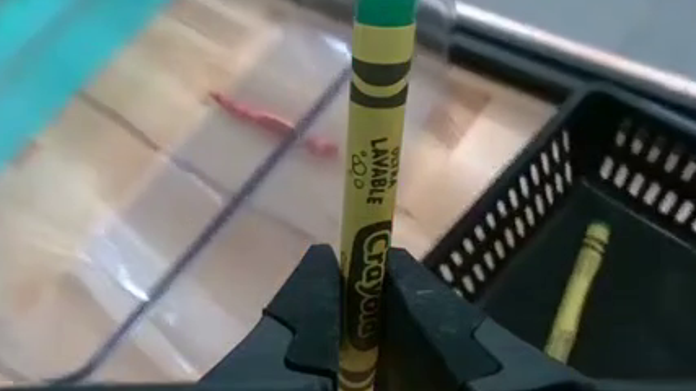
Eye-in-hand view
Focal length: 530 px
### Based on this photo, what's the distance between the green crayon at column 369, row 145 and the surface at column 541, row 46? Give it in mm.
approx 231 millimetres

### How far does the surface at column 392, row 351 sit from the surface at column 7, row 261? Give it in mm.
Best guess: 323 millimetres.

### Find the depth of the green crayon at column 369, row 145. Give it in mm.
The camera is 79 millimetres from the green crayon at column 369, row 145.

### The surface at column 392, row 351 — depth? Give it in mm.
It's roughly 90 millimetres from the lens.

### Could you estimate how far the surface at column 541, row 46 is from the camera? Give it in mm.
277 millimetres from the camera.

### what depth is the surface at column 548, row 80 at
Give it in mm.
Around 270 millimetres.

